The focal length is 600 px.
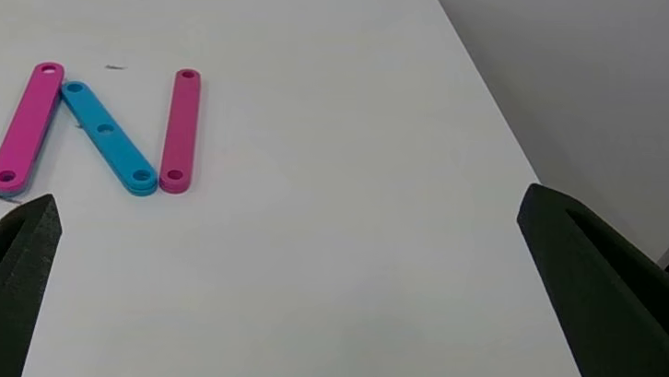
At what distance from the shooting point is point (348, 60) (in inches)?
19.72

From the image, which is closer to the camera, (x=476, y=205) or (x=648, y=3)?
(x=476, y=205)

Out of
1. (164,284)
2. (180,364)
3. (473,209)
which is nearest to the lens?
(180,364)

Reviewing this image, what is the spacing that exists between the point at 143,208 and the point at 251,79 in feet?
0.54

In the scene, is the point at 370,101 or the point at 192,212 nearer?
the point at 192,212

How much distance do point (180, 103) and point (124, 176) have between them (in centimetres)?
8.4

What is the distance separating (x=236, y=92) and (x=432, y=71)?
175 millimetres

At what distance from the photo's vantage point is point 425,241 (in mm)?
347

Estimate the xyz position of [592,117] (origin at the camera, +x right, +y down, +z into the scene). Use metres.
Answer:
(0.220, -0.060, 0.564)

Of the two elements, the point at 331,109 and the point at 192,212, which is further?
the point at 331,109

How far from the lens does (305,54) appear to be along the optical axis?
495mm

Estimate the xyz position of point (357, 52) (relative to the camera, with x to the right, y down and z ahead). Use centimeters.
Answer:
(1.7, -11.2, 51.7)

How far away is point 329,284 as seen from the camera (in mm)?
306

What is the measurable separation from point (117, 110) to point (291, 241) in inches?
6.06

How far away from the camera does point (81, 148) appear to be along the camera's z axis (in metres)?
0.34

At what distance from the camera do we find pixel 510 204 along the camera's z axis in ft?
1.29

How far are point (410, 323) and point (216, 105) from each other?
0.669 feet

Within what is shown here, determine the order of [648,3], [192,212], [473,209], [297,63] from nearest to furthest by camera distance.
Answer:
[192,212] < [473,209] < [297,63] < [648,3]

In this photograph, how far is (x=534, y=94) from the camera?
0.61 meters

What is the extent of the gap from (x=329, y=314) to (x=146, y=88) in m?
0.22

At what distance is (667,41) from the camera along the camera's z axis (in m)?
0.51

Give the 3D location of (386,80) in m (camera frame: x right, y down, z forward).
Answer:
(0.038, -0.083, 0.488)

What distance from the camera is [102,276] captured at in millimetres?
274
